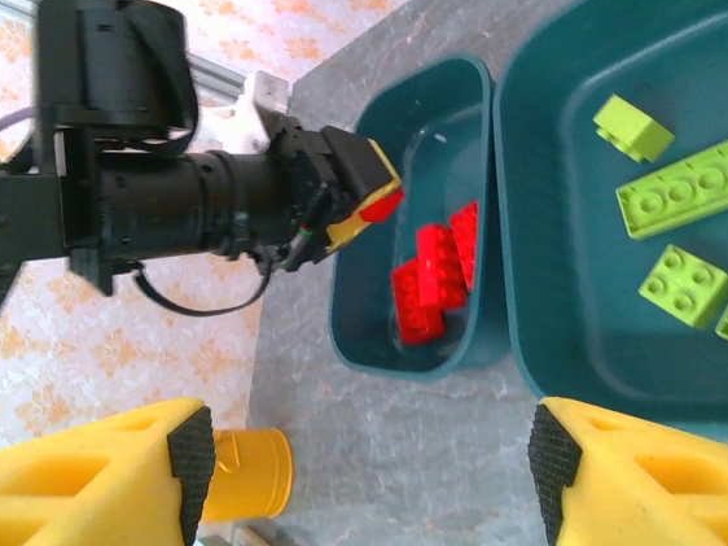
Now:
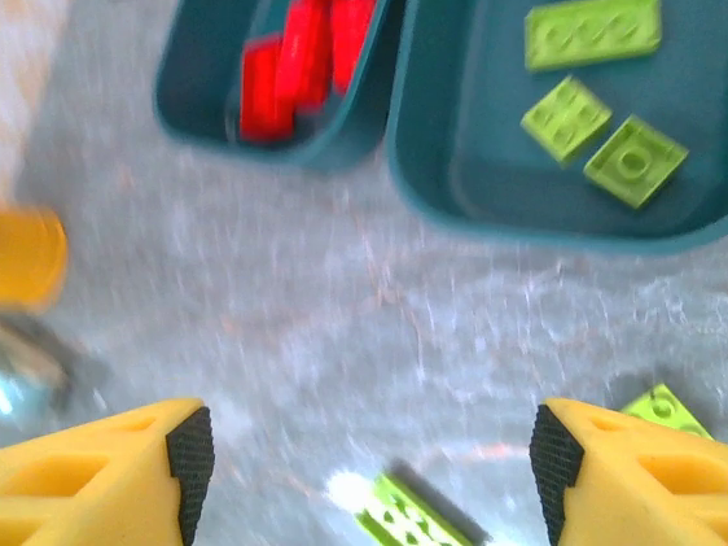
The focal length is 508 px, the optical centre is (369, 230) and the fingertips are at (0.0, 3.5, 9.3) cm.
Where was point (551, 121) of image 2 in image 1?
[668, 290]
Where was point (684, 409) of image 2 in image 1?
out of view
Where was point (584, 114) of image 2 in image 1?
[699, 278]
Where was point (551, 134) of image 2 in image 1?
[672, 303]
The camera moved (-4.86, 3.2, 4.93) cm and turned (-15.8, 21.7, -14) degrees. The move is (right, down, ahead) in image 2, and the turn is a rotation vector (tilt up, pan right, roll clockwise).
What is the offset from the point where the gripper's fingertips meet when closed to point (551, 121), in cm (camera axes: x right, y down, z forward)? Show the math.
Same point in image 1: (668, 290)
Lens distortion: small
Without the rotation = (668, 290) rotated by (15.8, -21.7, 14) degrees = (443, 190)
Shift in x = 443 - 551 = -108 px
Pixels from centre = 443 - 369 = 74 px
Depth = (focal length * move right - pixels from centre * move ahead) / shift = (508 * (-4.86) - 74 * 4.93) / (-108) = (-2468.88 - 364.82) / (-108) = -2833.7 / (-108) = 26.2 cm
Right of the camera = (x - centre x) * depth / focal length = (551 - 369) * 26.2 / 508 = 9.4 cm
Down from the camera = (y - centre y) * depth / focal length = (121 - 230) * 26.2 / 508 = -5.6 cm
Offset = (right, down, depth) - fingertips = (9.4, -5.6, 26.2) - (0.0, 3.5, 9.3) = (9.4, -9.1, 16.9) cm
Between the fingers? no
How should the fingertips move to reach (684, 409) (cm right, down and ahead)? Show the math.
Same point in image 1: out of view, so can't triangulate
Depth ~ 21.9 cm
Right of the camera ~ 13.8 cm
Down from the camera ~ 7.8 cm
Offset = (right, down, depth) - fingertips = (13.8, 7.8, 21.9) - (0.0, 3.5, 9.3) = (13.8, 4.3, 12.6) cm
Between the fingers? no
